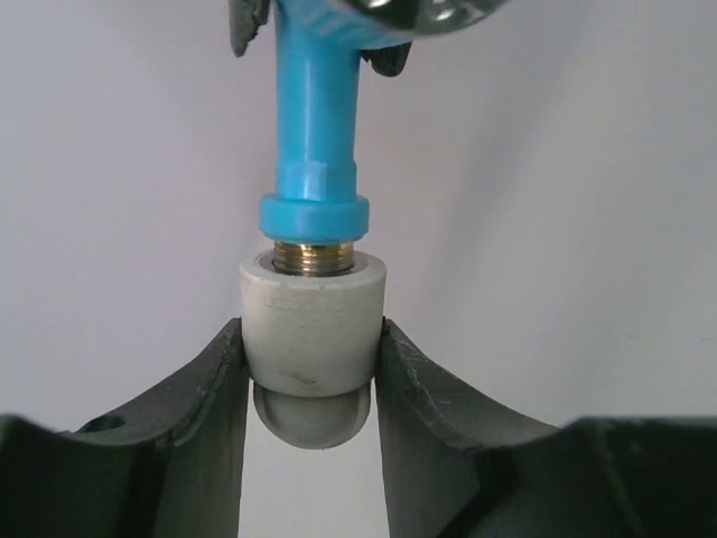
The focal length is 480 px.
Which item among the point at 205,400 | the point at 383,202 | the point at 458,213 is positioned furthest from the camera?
the point at 383,202

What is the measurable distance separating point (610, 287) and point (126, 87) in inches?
21.45

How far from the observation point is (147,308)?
26.28 inches

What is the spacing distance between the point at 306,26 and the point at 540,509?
9.8 centimetres

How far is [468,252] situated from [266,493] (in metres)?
0.399

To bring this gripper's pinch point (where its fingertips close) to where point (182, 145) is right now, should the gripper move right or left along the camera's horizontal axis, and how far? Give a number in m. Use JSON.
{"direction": "left", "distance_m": 0.216}

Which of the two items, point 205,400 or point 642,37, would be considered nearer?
point 205,400

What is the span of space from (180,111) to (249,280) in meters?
0.547

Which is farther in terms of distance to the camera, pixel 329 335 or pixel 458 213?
pixel 458 213

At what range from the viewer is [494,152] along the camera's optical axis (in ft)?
1.242

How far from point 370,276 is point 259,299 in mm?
29

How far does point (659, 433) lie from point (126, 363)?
2.476 ft

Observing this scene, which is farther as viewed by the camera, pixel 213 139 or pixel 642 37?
pixel 213 139

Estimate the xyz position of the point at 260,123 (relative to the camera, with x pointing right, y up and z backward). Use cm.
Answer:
(-13.4, 19.7, -64.6)

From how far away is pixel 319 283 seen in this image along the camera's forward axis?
0.118 metres

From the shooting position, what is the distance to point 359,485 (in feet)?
1.461

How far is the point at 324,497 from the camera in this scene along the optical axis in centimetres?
48.4

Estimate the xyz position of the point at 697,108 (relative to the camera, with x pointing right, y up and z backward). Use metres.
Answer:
(0.183, 0.087, -0.274)

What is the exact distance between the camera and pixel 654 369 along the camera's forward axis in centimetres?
27.1

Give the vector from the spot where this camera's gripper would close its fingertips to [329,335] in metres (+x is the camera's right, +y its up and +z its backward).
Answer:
(0.006, 0.002, 0.030)

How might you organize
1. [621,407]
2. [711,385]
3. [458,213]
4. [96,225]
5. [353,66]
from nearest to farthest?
[353,66]
[711,385]
[621,407]
[458,213]
[96,225]

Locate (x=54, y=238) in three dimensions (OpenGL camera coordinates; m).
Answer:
(-0.381, 0.039, -0.572)

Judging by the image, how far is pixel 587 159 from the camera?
31.9 centimetres

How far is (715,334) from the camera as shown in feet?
0.828

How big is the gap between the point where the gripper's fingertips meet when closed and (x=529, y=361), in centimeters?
22.4

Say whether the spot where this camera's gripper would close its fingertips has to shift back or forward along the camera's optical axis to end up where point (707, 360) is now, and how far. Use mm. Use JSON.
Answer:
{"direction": "forward", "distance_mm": 105}

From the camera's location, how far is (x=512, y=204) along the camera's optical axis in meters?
0.358
